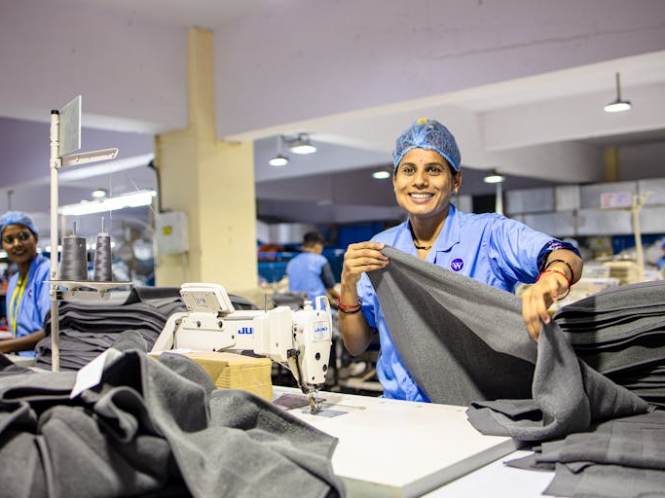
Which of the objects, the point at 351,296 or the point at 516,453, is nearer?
the point at 516,453

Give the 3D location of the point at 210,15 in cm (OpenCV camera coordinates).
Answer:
(-98, -188, 540)

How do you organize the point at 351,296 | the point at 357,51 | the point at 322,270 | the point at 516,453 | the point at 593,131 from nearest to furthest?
the point at 516,453 < the point at 351,296 < the point at 357,51 < the point at 322,270 < the point at 593,131

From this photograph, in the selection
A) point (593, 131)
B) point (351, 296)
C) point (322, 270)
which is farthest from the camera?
point (593, 131)

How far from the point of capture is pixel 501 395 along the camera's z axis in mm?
1700

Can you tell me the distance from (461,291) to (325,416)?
1.49ft

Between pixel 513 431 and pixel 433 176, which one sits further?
pixel 433 176

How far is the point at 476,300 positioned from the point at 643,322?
0.36 metres

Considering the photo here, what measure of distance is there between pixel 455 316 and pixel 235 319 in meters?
0.63

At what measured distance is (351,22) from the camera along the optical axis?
16.0ft

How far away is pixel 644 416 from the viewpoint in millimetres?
1371

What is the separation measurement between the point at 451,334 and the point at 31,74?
4007mm

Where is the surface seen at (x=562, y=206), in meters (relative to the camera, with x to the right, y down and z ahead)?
(4.11, -0.76, 11.94)

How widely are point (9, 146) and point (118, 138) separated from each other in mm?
2326

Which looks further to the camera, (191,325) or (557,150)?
(557,150)

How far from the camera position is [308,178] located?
14.0m

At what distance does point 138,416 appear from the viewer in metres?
1.02

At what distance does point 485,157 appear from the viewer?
9301mm

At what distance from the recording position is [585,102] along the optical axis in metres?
8.54

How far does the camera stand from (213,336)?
198cm

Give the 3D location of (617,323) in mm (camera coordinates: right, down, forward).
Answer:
(632, 165, 1477)

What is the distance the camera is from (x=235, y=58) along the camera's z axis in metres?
5.59

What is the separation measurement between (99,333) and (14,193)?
378 inches
